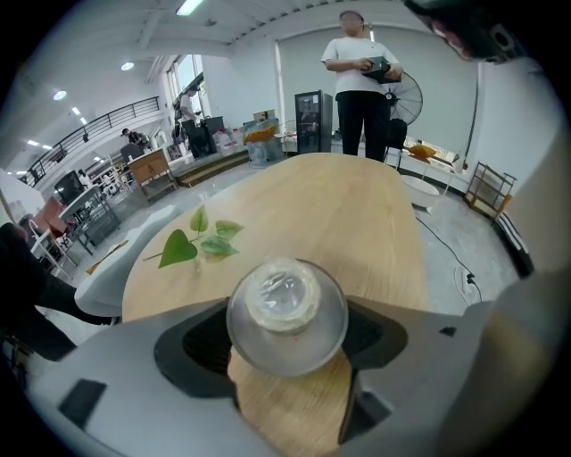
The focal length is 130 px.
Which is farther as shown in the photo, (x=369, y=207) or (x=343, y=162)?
(x=343, y=162)

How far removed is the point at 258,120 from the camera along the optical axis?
84.39 inches

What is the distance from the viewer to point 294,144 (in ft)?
8.578

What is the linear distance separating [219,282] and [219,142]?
364.0 cm

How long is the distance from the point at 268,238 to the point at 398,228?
239 millimetres

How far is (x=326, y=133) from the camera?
170.2 cm

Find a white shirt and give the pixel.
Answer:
[351,81]

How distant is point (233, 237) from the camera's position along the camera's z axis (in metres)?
0.223

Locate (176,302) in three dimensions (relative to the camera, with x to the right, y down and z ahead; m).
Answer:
(-0.143, 0.097, 0.134)

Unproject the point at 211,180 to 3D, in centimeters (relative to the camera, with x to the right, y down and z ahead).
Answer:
(-125.2, -80.8, 206.7)

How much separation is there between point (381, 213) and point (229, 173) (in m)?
2.540

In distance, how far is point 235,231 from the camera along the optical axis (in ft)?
0.762

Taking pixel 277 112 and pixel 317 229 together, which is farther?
pixel 277 112

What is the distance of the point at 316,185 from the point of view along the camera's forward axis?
1.189 feet

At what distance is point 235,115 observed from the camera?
2.793 metres

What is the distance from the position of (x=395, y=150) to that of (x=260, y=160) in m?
2.546

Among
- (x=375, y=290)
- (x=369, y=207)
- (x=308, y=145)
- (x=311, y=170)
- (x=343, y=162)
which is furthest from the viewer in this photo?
(x=308, y=145)

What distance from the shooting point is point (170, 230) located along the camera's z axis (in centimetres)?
25.6
